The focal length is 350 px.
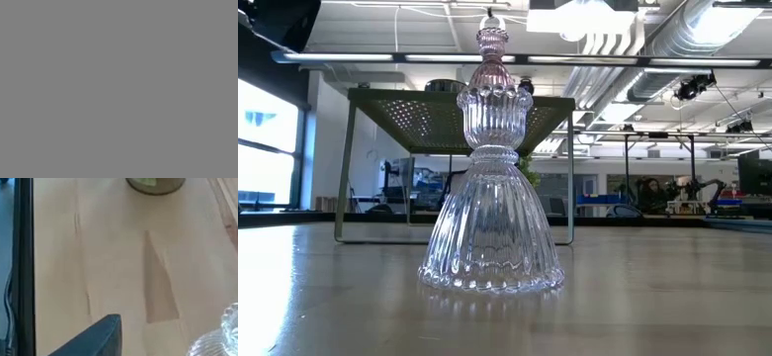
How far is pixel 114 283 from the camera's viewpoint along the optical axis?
35.5 centimetres

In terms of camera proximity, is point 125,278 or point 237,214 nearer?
point 125,278

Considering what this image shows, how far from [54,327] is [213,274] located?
0.17m

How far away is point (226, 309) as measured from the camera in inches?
12.98

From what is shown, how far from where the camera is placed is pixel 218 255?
0.37 m

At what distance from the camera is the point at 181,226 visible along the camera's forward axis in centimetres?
39.3

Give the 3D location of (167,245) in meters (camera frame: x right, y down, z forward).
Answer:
(0.054, -0.023, 0.378)

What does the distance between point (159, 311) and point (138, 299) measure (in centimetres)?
2.5

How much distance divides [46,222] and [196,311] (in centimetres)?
20.0

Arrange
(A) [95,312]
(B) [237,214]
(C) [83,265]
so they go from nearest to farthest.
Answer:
1. (A) [95,312]
2. (C) [83,265]
3. (B) [237,214]

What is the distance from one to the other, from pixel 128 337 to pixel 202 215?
173 millimetres

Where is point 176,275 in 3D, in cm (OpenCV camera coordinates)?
(6.1, 0.9, 35.5)

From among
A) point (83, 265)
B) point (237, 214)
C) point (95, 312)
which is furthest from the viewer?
point (237, 214)

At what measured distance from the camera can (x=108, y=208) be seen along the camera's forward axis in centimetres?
41.5

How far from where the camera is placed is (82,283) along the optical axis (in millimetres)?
358

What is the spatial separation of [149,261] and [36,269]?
11.8cm

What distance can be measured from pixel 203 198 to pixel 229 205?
33 millimetres

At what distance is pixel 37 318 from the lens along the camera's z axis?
33.9cm

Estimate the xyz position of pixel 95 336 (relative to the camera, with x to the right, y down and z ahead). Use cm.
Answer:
(-0.6, 1.8, 8.9)

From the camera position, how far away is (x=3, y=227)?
1.51m

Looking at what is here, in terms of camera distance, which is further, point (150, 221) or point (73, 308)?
point (150, 221)

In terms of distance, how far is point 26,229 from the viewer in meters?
0.40

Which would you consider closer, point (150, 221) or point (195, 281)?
point (195, 281)
